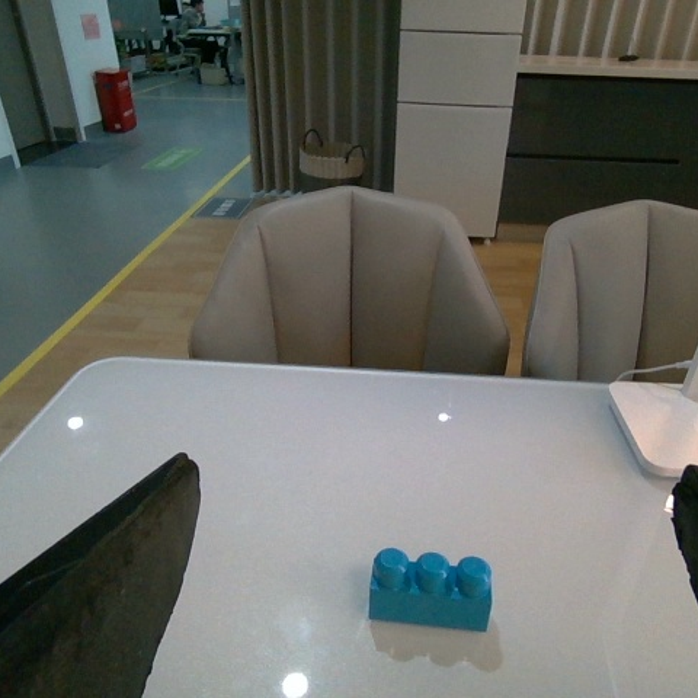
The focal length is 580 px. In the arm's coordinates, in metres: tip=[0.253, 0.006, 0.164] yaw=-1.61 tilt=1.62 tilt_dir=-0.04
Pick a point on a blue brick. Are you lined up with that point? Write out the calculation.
Blue brick: pixel (425, 592)
Spot straight below the gripper: below the image
Error right in the image ≈ 0.035 m
Error up in the image ≈ 0.234 m
Image right, in the arm's axes = (cos(yaw), sin(yaw)) = (cos(-1.61), sin(-1.61)) = (-0.039, -0.999)
Image up, in the arm's axes = (-sin(yaw), cos(yaw)) = (0.999, -0.039)
Move = error right × image right + error up × image up = 0.035 × (-0.039, -0.999) + 0.234 × (0.999, -0.039) = (0.232, -0.044) m
Target = tip + move = (0.253, 0.006) + (0.232, -0.044) = (0.485, -0.038) m
Length of the move = √(0.232² + (-0.044)²) = 0.236 m
Lined up (within 0.02 m)? 0.236 ≥ 0.02, so no
